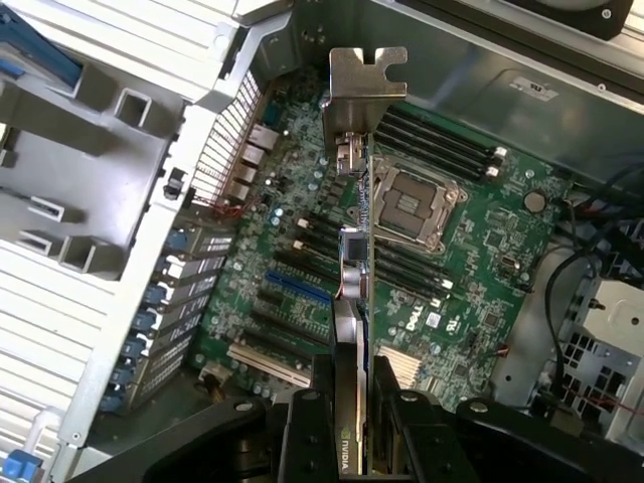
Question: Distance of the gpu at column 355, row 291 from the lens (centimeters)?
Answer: 15.7 cm.

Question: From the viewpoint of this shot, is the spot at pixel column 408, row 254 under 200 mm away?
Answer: No.

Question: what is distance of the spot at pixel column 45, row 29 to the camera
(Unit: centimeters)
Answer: 41.0 cm.

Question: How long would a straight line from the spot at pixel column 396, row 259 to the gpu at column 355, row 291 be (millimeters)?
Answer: 235 mm.

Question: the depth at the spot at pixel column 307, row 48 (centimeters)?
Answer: 32.9 cm.

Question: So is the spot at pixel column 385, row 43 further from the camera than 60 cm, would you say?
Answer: No.

